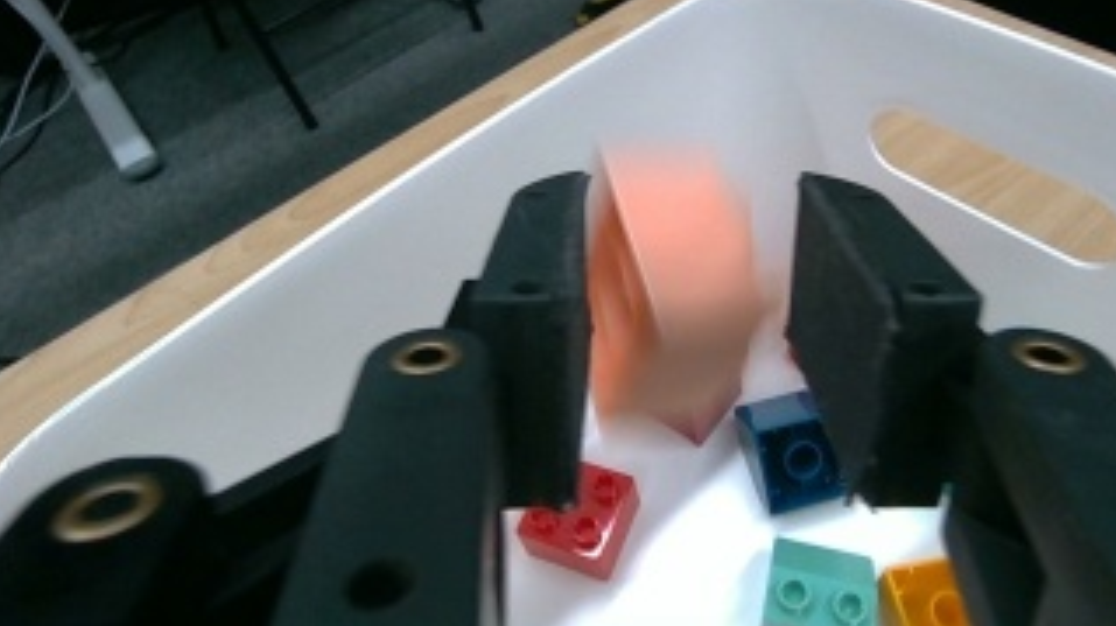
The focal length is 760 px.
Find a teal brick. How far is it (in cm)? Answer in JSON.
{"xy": [827, 599], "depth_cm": 22.2}
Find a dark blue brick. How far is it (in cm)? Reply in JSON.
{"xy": [799, 449], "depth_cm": 26.0}
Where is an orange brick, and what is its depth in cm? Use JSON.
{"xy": [928, 617], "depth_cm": 21.9}
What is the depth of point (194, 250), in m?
1.367
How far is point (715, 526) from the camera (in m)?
0.270
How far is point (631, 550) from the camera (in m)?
0.266
